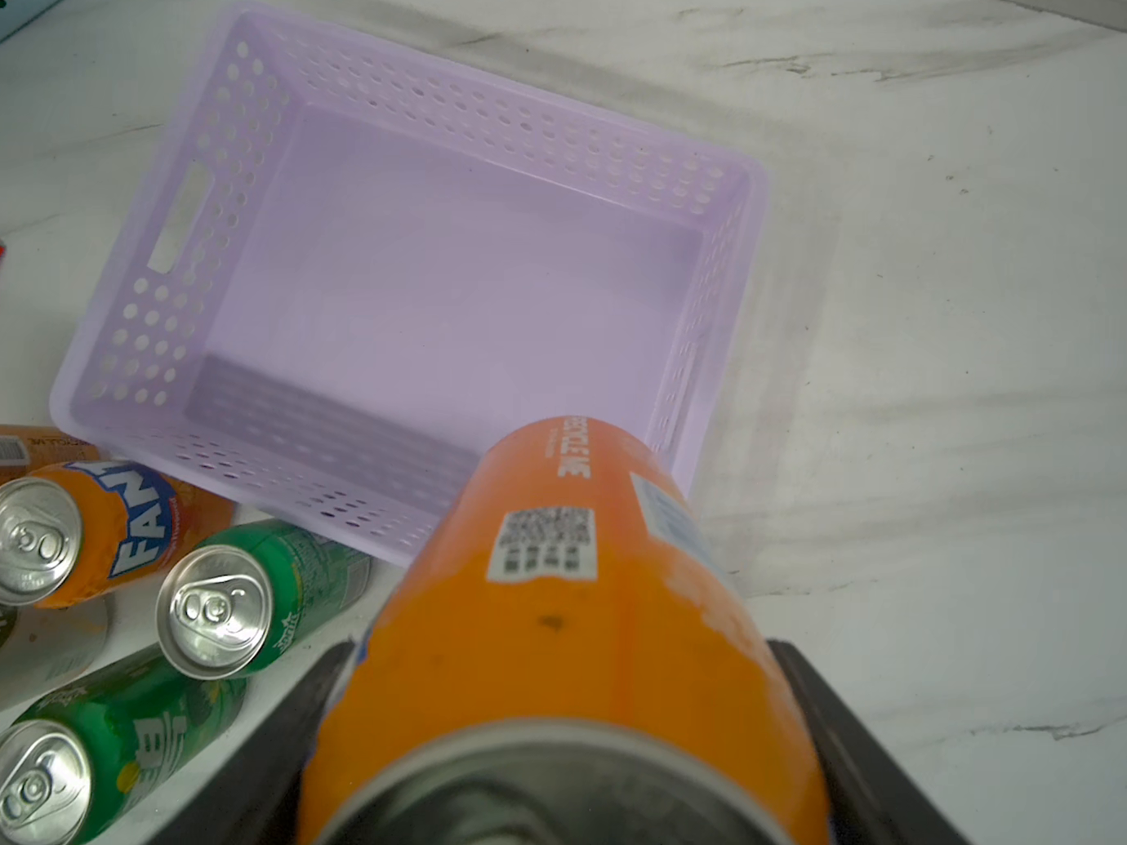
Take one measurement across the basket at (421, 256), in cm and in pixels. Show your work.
True size ≈ 34.4 cm
Opposite edges: (128, 215), (713, 405)
Apparent size = √((713 - 128)² + (405 - 215)²) = 615 px
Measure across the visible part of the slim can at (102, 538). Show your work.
True size ≈ 6.3 cm
Opposite edges: (72, 462), (121, 585)
Apparent size = √((121 - 72)² + (585 - 462)²) = 132 px
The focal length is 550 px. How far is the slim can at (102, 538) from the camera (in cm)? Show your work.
Distance = focal length · true size / apparent size = 550 · 6.3 / 132 = 26.2 cm
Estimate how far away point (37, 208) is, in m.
0.402
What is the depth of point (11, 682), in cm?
29.7
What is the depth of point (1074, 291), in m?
0.376
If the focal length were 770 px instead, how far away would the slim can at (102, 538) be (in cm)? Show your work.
Distance = focal length · true size / apparent size = 770 · 6.3 / 132 = 36.8 cm
